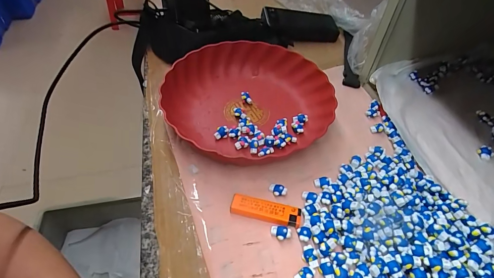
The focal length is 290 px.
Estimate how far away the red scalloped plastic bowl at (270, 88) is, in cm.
43.2
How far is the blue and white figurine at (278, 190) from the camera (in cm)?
35.0
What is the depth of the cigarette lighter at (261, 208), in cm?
33.0
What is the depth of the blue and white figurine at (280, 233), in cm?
31.3
